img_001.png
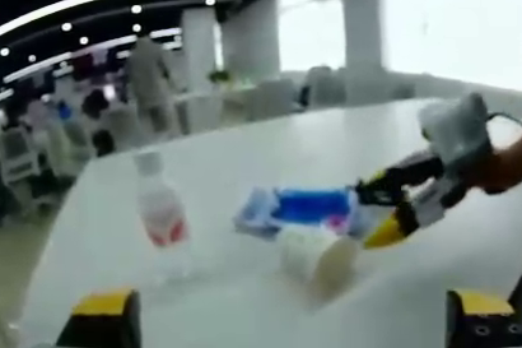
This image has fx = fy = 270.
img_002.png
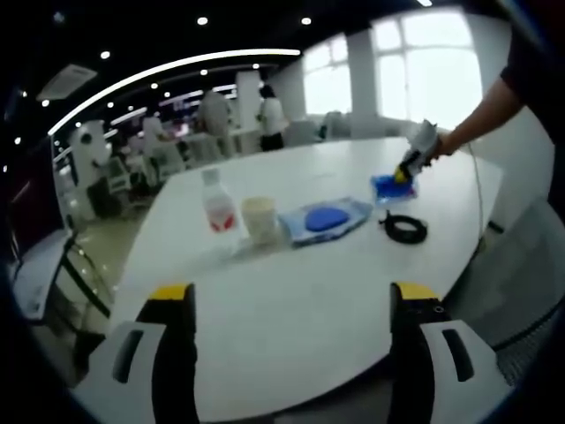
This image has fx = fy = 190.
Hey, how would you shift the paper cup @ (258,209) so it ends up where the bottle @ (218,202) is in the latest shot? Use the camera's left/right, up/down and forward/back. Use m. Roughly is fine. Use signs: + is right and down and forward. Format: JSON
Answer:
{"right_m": -0.06, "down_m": -0.01, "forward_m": -0.04}
